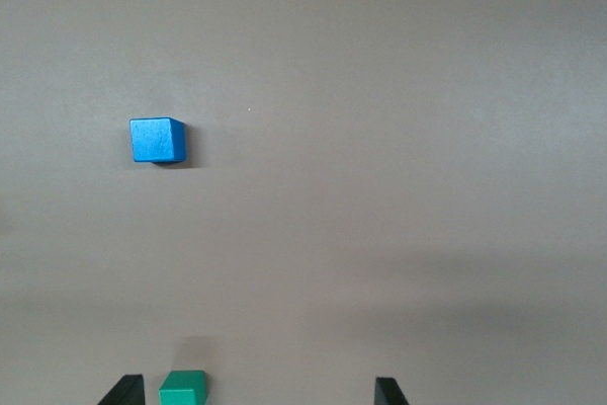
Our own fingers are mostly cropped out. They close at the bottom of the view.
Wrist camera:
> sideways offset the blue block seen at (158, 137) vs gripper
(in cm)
left: 13.8 cm
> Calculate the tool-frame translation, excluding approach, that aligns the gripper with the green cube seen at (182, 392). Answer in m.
left: 0.129 m, then down: 0.177 m
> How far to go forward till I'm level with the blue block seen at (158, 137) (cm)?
around 30.7 cm
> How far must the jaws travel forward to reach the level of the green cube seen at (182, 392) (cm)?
around 33.9 cm
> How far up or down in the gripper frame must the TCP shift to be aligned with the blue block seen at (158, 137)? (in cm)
up: 14.9 cm
